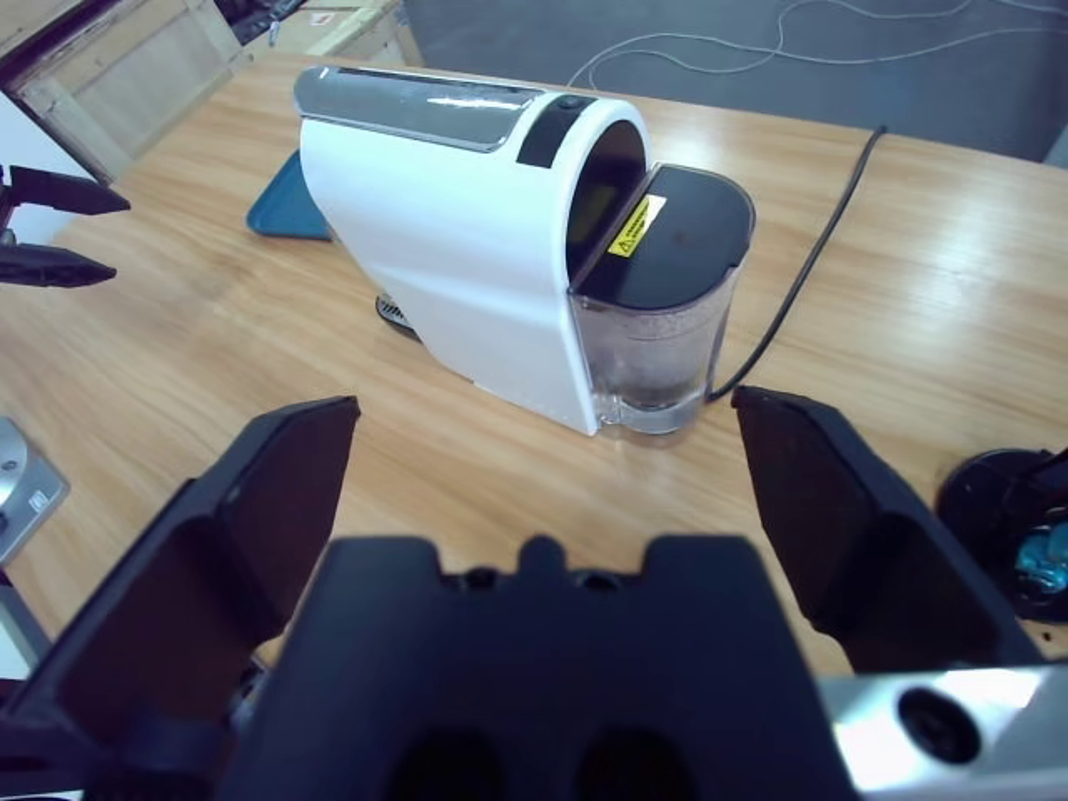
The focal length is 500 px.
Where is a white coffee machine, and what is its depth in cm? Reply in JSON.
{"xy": [561, 271], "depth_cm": 24.7}
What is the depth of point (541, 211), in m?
0.229
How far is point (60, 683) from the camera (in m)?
0.051
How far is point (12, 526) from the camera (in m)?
0.465
